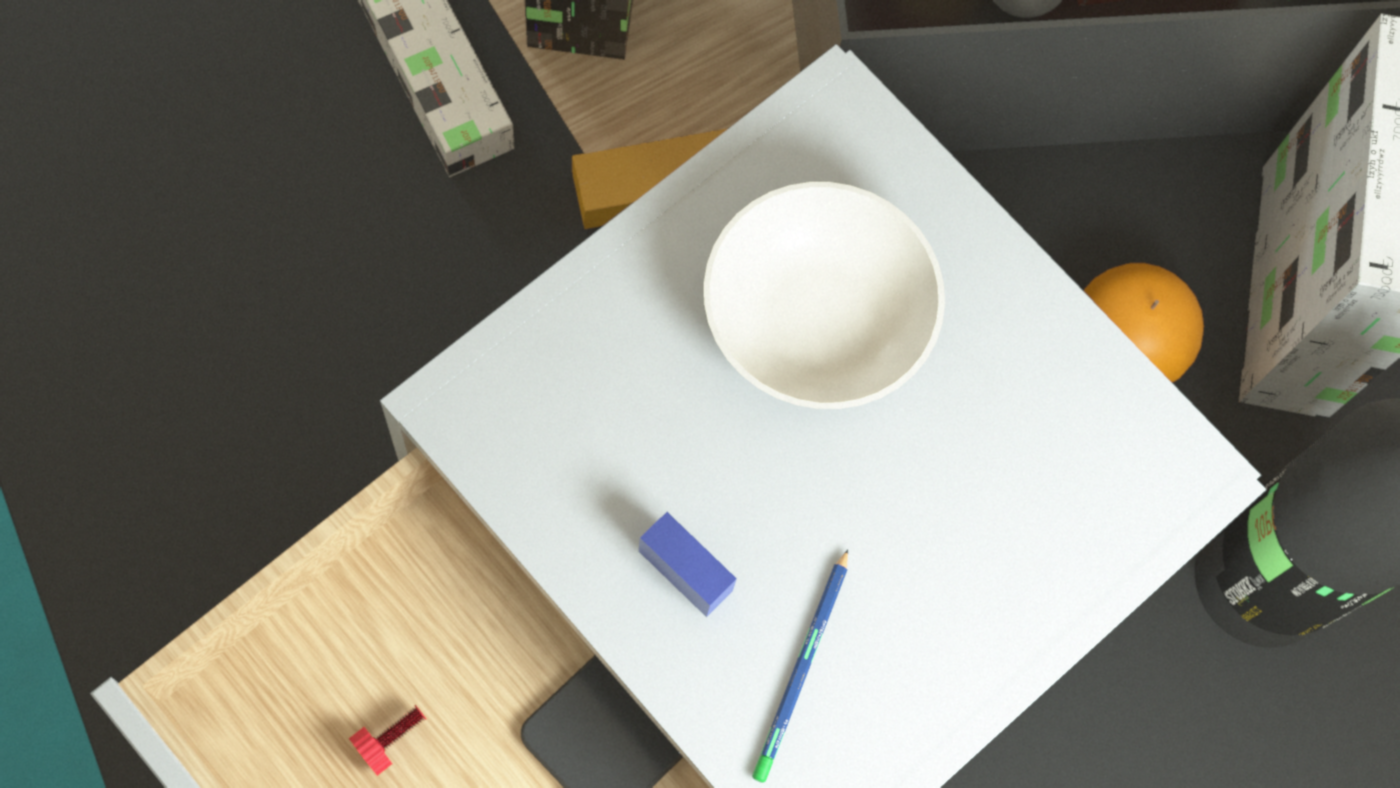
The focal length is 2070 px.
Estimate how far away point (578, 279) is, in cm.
105.4
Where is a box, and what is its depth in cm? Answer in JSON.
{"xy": [1330, 242], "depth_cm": 119.0}
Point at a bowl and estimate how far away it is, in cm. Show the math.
Position in the image: (824, 295)
Opposite edges: (704, 295), (943, 295)
Size in the image = 943 - 704 = 239 px
True size ~ 11.9 cm
Distance from the camera = focal length * true size / size in the image = 2070 * 11.9 / 239 = 103.1 cm
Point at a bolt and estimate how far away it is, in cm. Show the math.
Position in the image: (382, 742)
Opposite edges: (363, 756), (421, 712)
Size in the image = sqrt((421 - 363)**2 + (756 - 712)**2) = 73 px
True size ~ 3.6 cm
Distance from the camera = focal length * true size / size in the image = 2070 * 3.6 / 73 = 102.1 cm
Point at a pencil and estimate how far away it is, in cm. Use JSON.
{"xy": [801, 670], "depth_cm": 99.3}
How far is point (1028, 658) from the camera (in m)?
1.007
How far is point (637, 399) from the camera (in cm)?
103.7
